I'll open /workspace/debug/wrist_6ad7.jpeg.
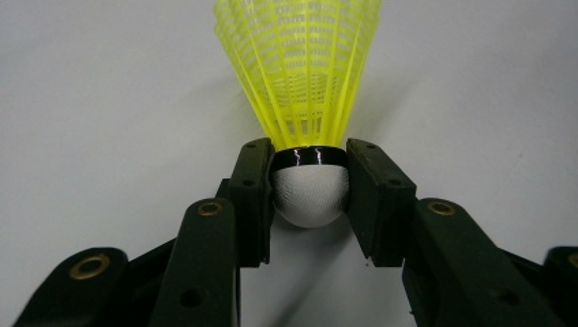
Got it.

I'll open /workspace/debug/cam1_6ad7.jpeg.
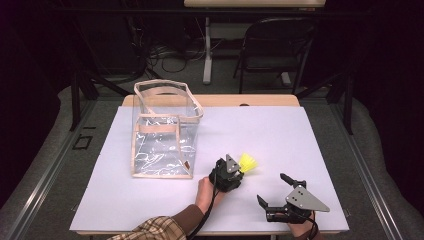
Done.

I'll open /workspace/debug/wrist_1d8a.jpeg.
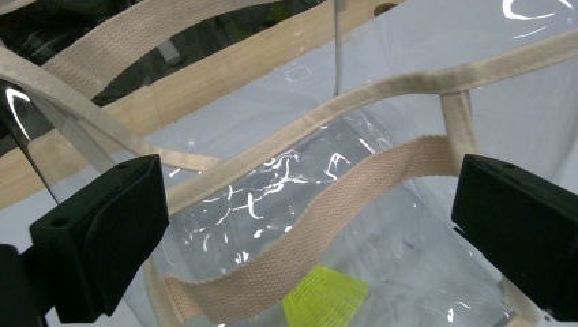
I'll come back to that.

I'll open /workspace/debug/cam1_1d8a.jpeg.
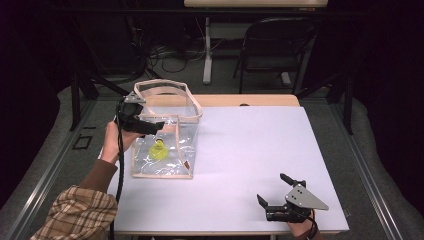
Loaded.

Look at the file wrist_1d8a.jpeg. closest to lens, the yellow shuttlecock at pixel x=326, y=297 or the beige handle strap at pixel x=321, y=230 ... the beige handle strap
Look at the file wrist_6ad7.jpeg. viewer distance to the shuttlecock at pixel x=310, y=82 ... 8 centimetres
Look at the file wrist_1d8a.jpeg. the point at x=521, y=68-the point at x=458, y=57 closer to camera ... the point at x=521, y=68
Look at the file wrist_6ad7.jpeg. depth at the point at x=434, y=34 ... 16 centimetres
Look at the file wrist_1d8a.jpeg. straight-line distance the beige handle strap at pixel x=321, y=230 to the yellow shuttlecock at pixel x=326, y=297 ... 11 centimetres
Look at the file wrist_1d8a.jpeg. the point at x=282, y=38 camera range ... 39 centimetres
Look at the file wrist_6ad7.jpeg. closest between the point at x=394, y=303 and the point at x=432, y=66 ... the point at x=394, y=303
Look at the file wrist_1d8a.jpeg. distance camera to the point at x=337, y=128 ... 31 centimetres
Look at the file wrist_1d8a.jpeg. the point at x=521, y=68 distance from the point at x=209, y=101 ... 30 centimetres
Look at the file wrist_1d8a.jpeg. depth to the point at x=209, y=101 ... 34 centimetres
